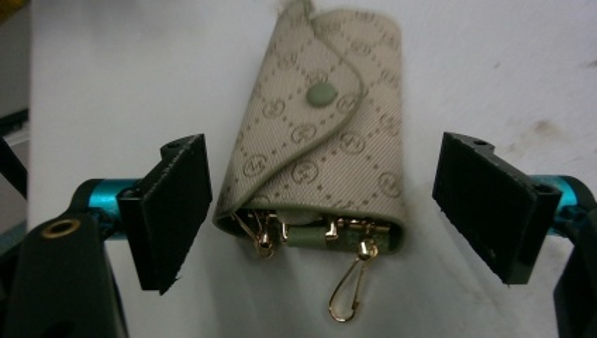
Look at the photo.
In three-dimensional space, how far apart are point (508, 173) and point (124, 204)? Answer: My estimate is 8.7 centimetres.
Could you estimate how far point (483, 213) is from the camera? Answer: 7.9 centimetres, roughly.
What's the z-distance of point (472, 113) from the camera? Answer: Looks like 13.2 centimetres.
